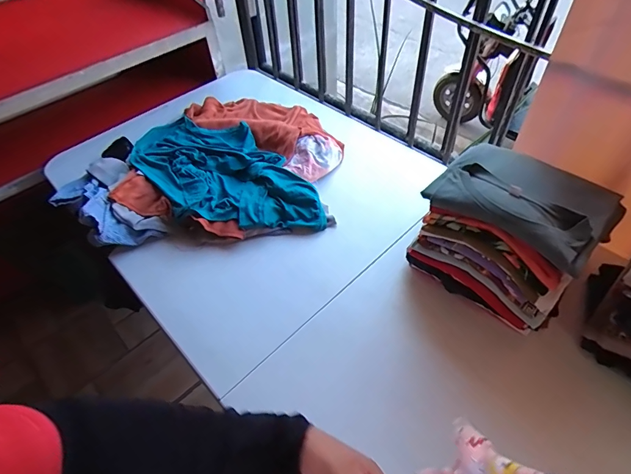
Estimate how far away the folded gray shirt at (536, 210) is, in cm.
61.0
